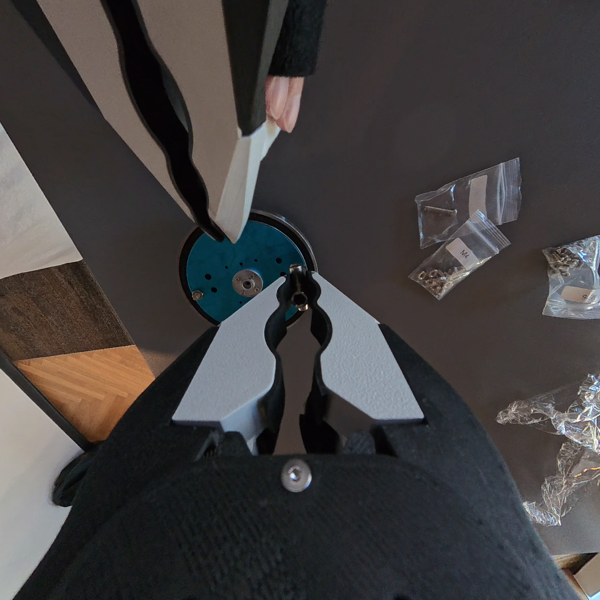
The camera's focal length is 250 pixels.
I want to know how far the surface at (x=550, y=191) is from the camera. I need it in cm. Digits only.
16.9

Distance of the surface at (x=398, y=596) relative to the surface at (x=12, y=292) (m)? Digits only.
2.265

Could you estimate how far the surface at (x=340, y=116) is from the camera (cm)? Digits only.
14.7

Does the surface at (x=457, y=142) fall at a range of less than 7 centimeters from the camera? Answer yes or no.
No.

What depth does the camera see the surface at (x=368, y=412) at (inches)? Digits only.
2.6

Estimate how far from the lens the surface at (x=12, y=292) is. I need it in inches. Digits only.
59.0

